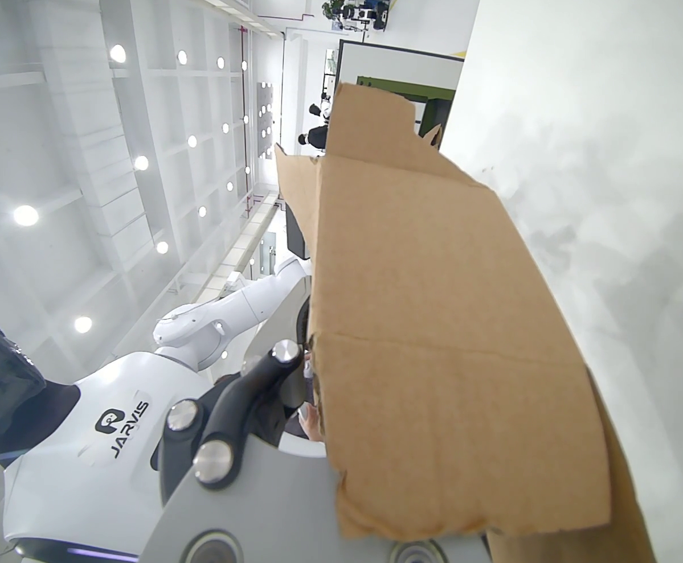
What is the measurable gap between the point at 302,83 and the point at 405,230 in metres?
7.38

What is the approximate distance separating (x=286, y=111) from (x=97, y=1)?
390.7cm

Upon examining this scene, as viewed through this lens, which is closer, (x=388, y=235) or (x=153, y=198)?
(x=388, y=235)

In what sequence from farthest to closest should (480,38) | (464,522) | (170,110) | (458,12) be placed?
(170,110), (458,12), (480,38), (464,522)

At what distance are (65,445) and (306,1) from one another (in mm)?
7696

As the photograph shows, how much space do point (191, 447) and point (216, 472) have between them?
0.02m

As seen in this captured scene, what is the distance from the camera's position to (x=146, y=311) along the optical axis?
14.320ft

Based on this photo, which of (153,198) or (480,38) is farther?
(153,198)

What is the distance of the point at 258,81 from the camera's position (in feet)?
20.24

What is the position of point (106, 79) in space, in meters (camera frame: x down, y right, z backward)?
(-2.915, -3.388, -3.350)

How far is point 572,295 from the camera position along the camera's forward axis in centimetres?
23.1

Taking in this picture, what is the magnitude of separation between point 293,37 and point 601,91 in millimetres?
7500

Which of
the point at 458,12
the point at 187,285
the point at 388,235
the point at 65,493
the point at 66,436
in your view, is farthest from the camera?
the point at 187,285

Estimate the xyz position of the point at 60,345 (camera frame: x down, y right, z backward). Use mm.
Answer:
(882, -3847, -3283)

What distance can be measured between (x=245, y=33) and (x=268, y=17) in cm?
75.0

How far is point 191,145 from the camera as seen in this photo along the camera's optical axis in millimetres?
5029

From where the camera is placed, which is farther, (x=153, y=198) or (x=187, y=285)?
(x=187, y=285)

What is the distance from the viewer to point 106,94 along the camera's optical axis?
11.204 feet

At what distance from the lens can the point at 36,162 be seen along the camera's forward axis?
2.84 metres

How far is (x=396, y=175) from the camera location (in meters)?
0.10

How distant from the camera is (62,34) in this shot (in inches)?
103.19

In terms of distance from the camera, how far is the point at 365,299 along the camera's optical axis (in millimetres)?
67

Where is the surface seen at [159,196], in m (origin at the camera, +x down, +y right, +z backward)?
(-1.510, -3.257, -4.491)
